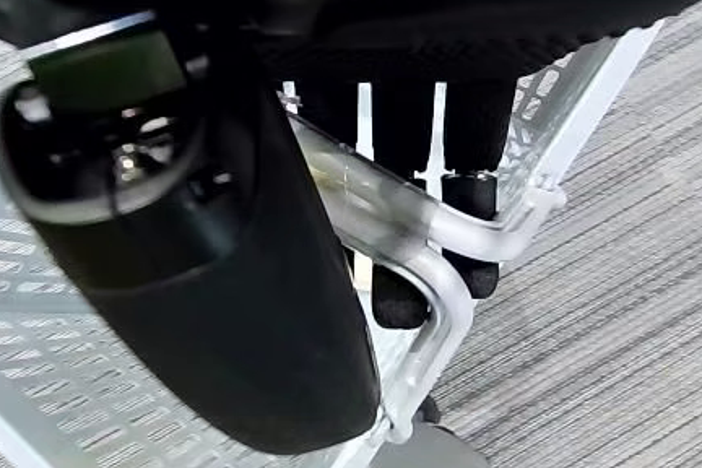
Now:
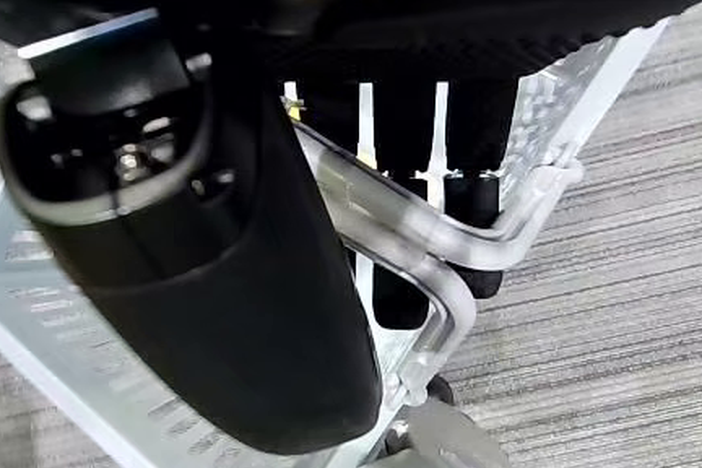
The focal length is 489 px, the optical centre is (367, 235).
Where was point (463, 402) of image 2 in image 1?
[450, 408]
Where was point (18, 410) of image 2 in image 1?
out of view
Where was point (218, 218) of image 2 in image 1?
on the gripper
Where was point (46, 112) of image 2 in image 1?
on the gripper
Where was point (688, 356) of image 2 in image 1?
[648, 297]
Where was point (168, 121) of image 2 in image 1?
on the gripper
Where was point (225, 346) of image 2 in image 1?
on the gripper
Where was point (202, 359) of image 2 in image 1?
on the gripper
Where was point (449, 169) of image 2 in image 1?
on the gripper
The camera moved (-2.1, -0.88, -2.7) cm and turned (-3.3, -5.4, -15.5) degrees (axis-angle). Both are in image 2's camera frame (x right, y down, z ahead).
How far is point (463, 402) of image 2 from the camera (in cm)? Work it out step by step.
In image 1: (450, 408)
Lens distortion: small
Corrected for the turn = (450, 408) rotated by (3.3, 5.4, 15.5) degrees = (450, 402)
Parallax in x = 450 − 463 = -13 px
Pixels from centre = 450 − 367 = 83 px
Depth = (focal length × move right − pixels from centre × move ahead) / parallax = (489 × (-2.1) − 83 × (-2.7)) / (-13) = (-1026.9 − (-224.1)) / (-13) = -802.8 / (-13) = 61.8 cm
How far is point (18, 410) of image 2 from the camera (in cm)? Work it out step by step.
In image 1: out of view, so can't triangulate
Depth by eye ≈ 65.5 cm
